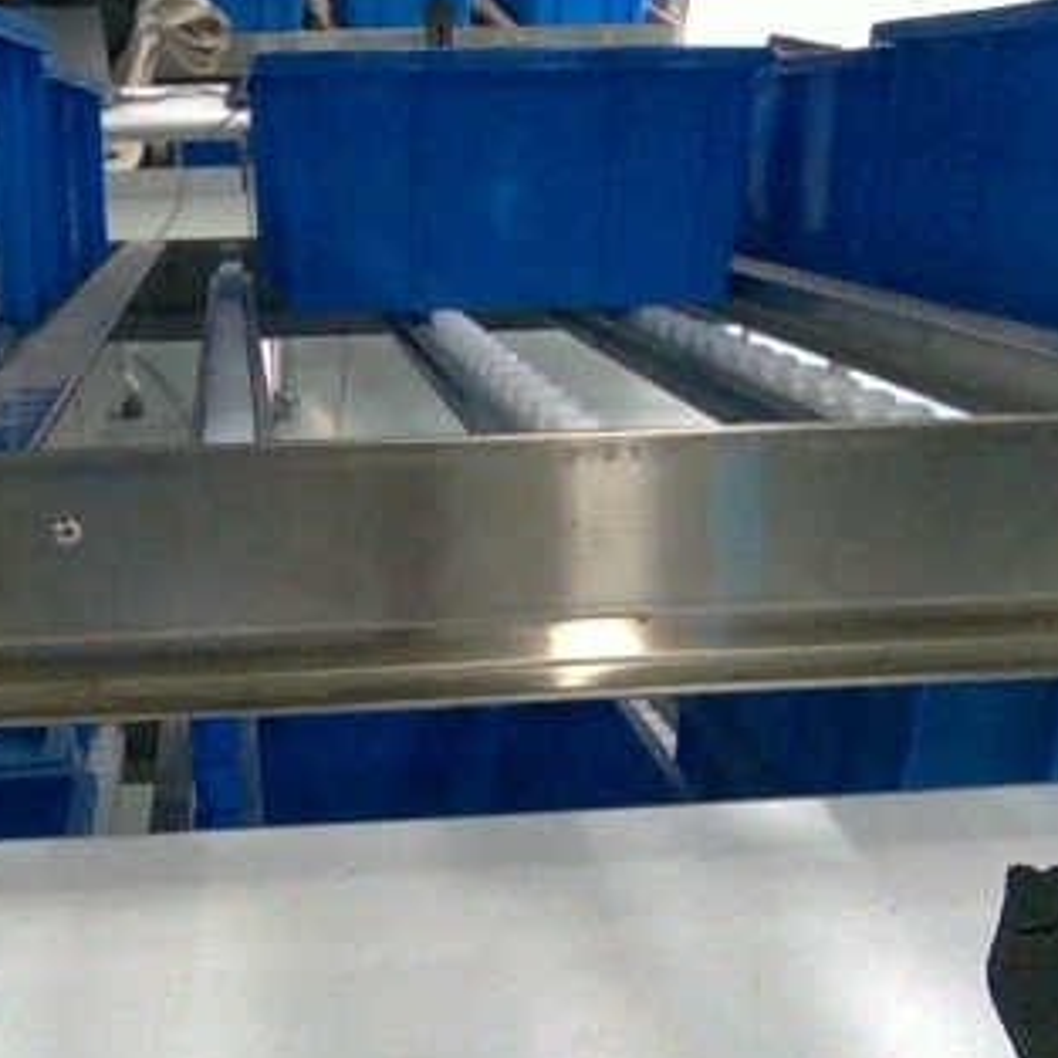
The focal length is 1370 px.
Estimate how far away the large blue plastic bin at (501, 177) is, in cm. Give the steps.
Actual size ≈ 33.0 cm
Opposite edges: (260, 182), (743, 174)
Apparent size = √((743 - 260)² + (182 - 174)²) = 483 px
Distance = focal length · actual size / apparent size = 1370 · 33.0 / 483 = 93.6 cm
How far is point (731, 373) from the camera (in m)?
0.778
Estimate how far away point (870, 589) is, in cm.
49.4
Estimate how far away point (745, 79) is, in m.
0.907
